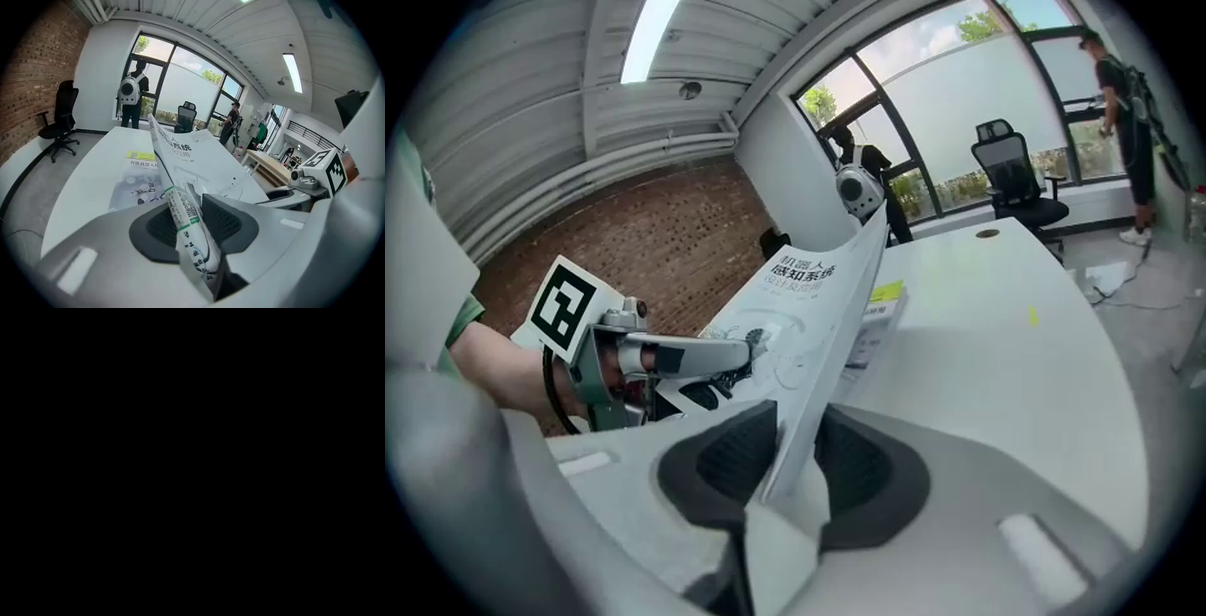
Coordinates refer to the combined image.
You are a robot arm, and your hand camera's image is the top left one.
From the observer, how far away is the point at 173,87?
6.393ft

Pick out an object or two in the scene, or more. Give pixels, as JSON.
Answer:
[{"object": "held book", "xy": [180, 153]}]

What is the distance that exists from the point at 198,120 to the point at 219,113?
821mm

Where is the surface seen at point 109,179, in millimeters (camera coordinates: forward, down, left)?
(172, 66, 202)

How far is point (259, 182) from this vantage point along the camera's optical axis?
6.824ft

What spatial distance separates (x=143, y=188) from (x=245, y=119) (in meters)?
3.127

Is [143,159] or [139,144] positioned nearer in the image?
[143,159]

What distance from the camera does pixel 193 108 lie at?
2054 millimetres

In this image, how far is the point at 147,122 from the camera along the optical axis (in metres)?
2.001

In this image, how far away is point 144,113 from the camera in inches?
79.04

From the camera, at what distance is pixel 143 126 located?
190.9 cm

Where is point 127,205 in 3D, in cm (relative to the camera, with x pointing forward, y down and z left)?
(13.2, 9.9, 11.8)

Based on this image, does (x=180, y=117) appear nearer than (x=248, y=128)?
Yes

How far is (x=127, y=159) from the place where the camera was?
0.240 m

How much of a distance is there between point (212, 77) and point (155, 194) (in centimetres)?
304.1

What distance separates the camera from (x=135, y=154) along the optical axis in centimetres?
27.3

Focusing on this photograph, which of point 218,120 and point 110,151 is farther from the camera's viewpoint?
point 218,120

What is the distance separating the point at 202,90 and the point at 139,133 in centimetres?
249.4
